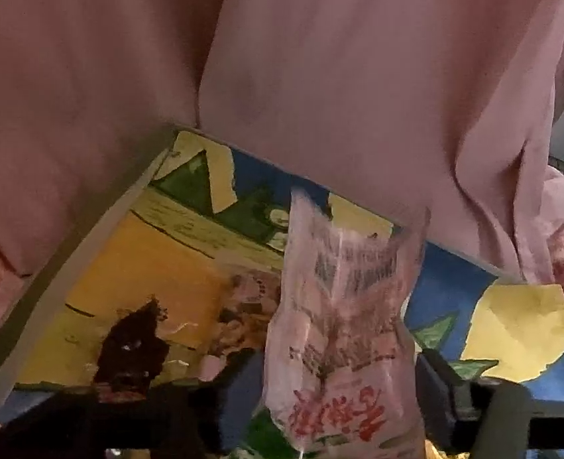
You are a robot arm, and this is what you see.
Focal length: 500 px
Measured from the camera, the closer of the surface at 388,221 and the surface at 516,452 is the surface at 516,452.
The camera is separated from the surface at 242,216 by 331 mm.
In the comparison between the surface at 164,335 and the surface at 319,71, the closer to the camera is the surface at 164,335.
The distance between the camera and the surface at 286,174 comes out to 350 mm.
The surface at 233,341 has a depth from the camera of 209 mm.
